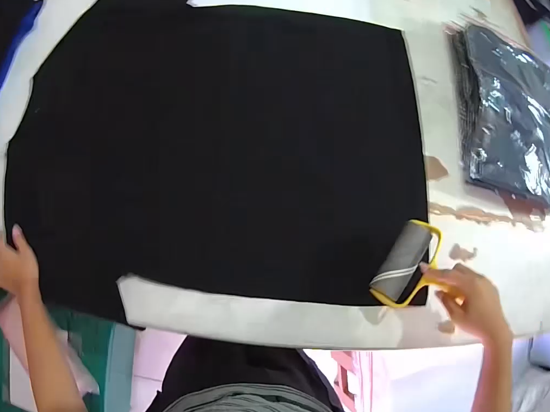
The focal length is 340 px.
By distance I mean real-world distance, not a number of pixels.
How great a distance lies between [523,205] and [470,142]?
184 millimetres

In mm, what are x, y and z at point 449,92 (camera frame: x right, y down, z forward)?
(335, -211, 550)

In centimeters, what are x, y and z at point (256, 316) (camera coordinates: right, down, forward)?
(-2.4, 14.9, 43.4)

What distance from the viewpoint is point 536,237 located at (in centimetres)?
50.6

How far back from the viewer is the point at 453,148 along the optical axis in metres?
0.525

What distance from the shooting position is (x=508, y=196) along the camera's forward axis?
521mm

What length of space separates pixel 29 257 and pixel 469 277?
591mm

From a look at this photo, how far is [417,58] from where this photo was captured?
0.568m

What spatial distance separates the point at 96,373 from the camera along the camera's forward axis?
2.328ft

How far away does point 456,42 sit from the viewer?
0.566 meters

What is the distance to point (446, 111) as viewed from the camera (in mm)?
542

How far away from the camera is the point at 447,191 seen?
1.673ft

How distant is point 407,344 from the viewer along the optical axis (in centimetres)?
45.4

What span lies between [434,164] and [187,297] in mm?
439

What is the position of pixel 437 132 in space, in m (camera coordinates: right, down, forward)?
(0.285, -0.125, 0.529)
